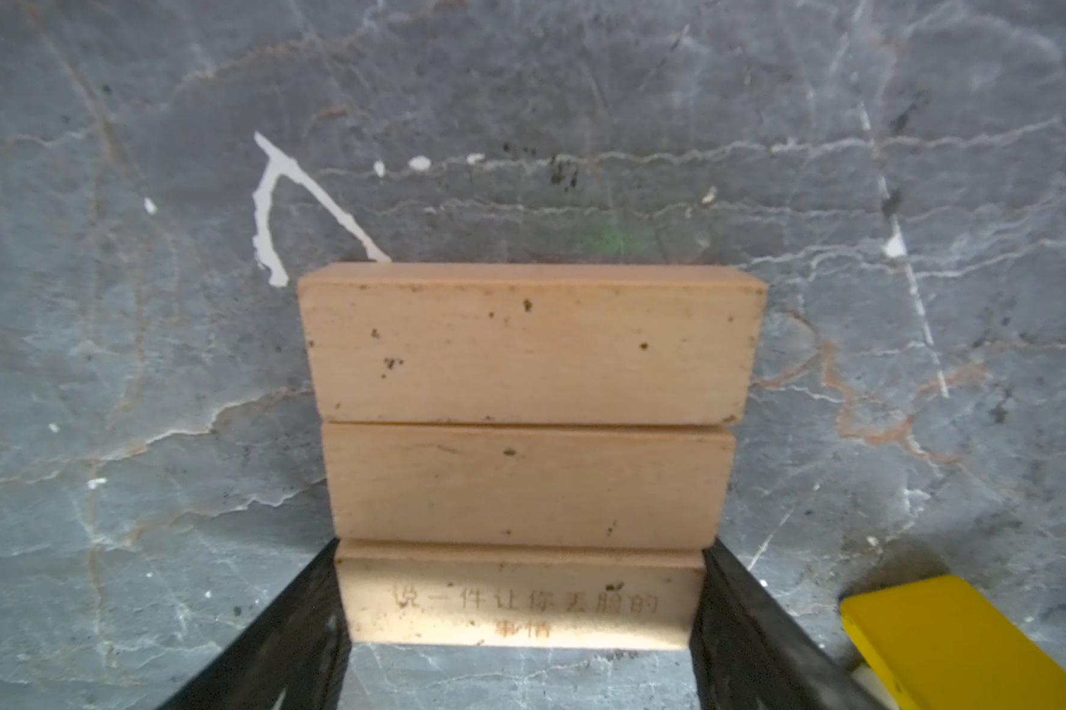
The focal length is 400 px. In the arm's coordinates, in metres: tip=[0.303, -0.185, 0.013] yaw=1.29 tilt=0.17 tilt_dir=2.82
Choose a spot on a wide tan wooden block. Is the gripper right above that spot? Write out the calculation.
Wide tan wooden block: at (433, 342)
Where the gripper would land: (518, 564)
Gap right in the picture ≈ -0.015 m
Gap up in the picture ≈ 0.055 m
Picture right, in the arm's axes = (cos(yaw), sin(yaw)) = (cos(1.29), sin(1.29)) = (0.277, 0.961)
Picture up, in the arm's axes = (-sin(yaw), cos(yaw)) = (-0.961, 0.277)
Move = gap right * picture right + gap up * picture up = -0.015 * (0.277, 0.961) + 0.055 * (-0.961, 0.277) = (-0.057, 0.001) m
New position = tip + move = (0.303, -0.185) + (-0.057, 0.001) = (0.246, -0.184) m
Length of the move = sqrt((-0.057)^2 + 0.001^2) = 0.057 m
Lined up (within 0.02 m)? 0.057 >= 0.02, so no
